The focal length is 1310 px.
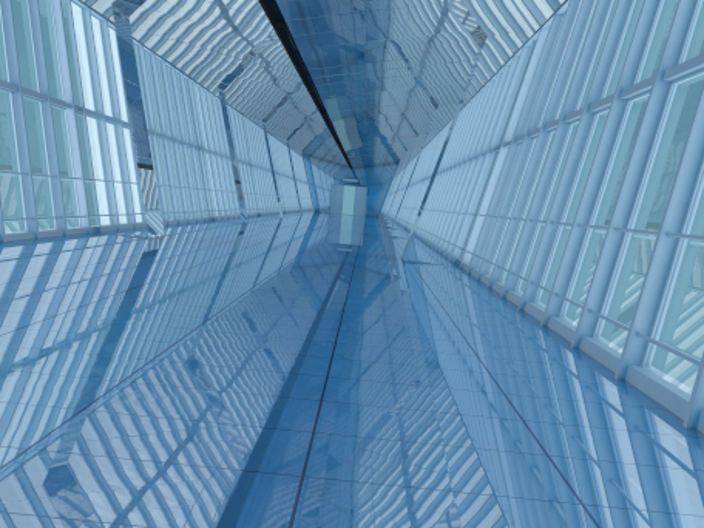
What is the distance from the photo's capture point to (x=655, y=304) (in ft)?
31.3

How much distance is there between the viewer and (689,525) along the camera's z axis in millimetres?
5156

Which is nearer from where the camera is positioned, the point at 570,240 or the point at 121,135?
the point at 570,240

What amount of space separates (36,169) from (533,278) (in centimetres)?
2377

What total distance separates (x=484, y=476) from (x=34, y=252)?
42.7 ft

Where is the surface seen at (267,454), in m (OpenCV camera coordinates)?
(-0.33, 0.68, 5.70)

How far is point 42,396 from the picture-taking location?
21.6 feet

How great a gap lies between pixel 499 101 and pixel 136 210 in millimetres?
7200

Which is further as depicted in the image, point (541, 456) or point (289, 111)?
point (289, 111)

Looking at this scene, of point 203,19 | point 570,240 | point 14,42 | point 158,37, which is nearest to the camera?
point 570,240

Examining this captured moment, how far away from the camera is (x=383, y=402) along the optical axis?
7431 mm

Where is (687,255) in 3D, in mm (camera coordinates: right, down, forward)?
(4982, -144, 20721)

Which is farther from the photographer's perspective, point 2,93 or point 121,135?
point 2,93

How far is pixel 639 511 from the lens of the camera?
531 centimetres

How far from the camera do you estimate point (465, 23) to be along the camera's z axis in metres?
23.5

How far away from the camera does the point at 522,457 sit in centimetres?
619

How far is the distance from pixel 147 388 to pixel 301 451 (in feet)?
5.02

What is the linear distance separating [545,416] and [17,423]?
2865 mm

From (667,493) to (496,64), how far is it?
20716 mm

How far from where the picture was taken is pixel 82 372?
24.4ft

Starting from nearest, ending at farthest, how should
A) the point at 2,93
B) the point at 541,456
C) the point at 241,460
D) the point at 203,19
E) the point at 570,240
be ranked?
the point at 241,460
the point at 541,456
the point at 570,240
the point at 203,19
the point at 2,93

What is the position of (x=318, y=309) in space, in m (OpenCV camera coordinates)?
(-0.30, 0.37, 12.98)

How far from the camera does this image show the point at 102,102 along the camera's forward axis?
2600 centimetres
